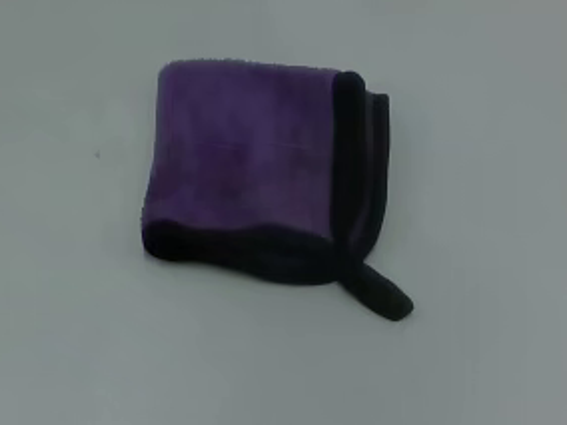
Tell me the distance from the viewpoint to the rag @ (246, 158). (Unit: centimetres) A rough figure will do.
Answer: 57
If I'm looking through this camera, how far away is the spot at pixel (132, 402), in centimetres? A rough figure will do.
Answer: 52
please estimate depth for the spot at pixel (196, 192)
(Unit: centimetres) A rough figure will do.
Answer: 56
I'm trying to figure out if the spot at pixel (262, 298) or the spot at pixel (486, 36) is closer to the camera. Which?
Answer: spot at pixel (262, 298)
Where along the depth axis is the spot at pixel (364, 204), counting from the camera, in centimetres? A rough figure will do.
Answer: 57
